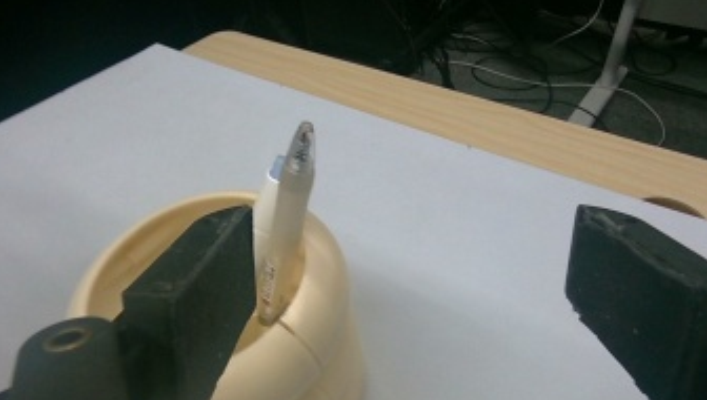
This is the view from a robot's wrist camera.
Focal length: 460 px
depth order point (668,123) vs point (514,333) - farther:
Point (668,123).
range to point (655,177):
34.2 cm.
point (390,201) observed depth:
32.2 cm.
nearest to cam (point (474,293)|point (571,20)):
Point (474,293).
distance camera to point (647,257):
6.5 cm.
